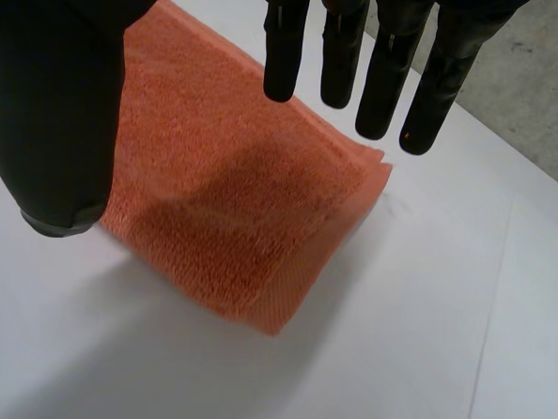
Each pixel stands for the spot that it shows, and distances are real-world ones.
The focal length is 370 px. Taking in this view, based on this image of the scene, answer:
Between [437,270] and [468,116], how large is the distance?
404mm

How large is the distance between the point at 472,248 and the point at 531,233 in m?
0.13

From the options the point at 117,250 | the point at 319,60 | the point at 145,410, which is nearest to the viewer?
the point at 145,410

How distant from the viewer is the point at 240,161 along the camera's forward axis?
9.37 inches

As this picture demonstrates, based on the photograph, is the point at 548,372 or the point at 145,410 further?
the point at 548,372

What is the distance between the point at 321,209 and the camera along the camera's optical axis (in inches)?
9.37

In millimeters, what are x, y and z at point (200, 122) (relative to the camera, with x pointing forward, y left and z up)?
(246, 52, 58)

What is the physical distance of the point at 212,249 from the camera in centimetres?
18.7

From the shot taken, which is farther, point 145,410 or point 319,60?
point 319,60

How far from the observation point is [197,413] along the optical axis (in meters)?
0.14

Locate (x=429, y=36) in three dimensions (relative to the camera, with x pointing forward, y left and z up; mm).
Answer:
(566, -233, 268)

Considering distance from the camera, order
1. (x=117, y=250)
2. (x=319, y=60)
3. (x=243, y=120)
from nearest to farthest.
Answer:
1. (x=117, y=250)
2. (x=243, y=120)
3. (x=319, y=60)

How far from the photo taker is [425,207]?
1.014 ft

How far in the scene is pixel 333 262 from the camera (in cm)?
22.2

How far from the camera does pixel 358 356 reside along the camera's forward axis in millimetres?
187

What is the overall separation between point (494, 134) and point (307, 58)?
347mm

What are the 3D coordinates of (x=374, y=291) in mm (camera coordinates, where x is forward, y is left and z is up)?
(221, -57, -49)

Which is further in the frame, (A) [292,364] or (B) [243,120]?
(B) [243,120]

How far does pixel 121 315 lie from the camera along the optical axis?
0.15m

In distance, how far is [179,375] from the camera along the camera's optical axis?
0.15 meters

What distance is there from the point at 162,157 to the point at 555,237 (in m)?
0.42

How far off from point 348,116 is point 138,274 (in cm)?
25.9

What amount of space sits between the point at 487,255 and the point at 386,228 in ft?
0.35
